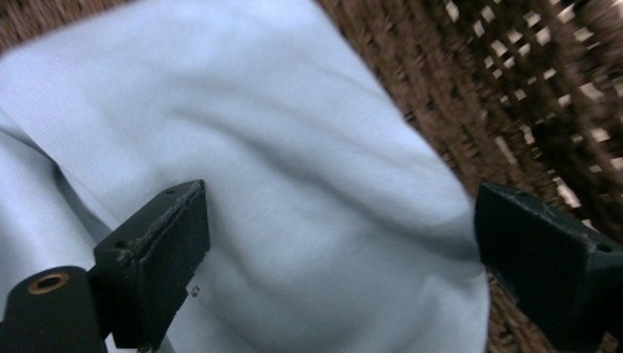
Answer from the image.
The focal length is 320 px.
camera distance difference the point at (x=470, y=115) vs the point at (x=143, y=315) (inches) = 4
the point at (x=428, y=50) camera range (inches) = 7
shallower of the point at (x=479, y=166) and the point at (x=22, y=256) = point at (x=22, y=256)
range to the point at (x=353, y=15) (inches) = 7
